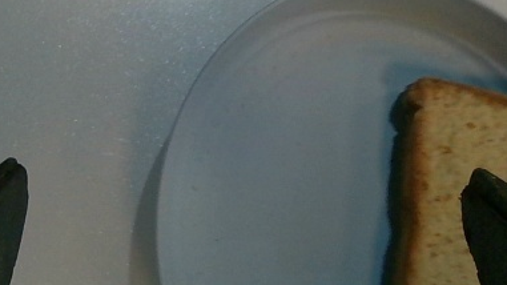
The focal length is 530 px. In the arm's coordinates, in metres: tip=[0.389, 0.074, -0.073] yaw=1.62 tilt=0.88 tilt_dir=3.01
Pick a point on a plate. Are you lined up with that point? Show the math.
Plate: at (288, 171)
Where the gripper would land if it went straight down: (154, 215)
Gap right in the picture ≈ 0.053 m
Gap up in the picture ≈ 0.018 m
Picture right, in the arm's axes = (cos(yaw), sin(yaw)) = (cos(1.62), sin(1.62)) = (-0.049, 0.999)
Picture up, in the arm's axes = (-sin(yaw), cos(yaw)) = (-0.999, -0.049)
Move = gap right * picture right + gap up * picture up = 0.053 * (-0.049, 0.999) + 0.018 * (-0.999, -0.049) = (-0.021, 0.052) m
Target = tip + move = (0.389, 0.074) + (-0.021, 0.052) = (0.368, 0.126) m
Length of the move = sqrt((-0.021)^2 + 0.052^2) = 0.056 m
Lined up (within 0.02 m)? 0.056 >= 0.02, so no
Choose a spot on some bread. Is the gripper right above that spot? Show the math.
Bread: at (447, 236)
Where the gripper would land if it went straight down: (154, 215)
Gap right in the picture ≈ 0.106 m
Gap up in the picture ≈ -0.006 m
Picture right, in the arm's axes = (cos(yaw), sin(yaw)) = (cos(1.62), sin(1.62)) = (-0.049, 0.999)
Picture up, in the arm's axes = (-sin(yaw), cos(yaw)) = (-0.999, -0.049)
Move = gap right * picture right + gap up * picture up = 0.106 * (-0.049, 0.999) + (-0.006) * (-0.999, -0.049) = (0.001, 0.106) m
Target = tip + move = (0.389, 0.074) + (0.001, 0.106) = (0.390, 0.180) m
Length of the move = sqrt(0.001^2 + 0.106^2) = 0.106 m
Lined up (within 0.02 m)? 0.106 >= 0.02, so no
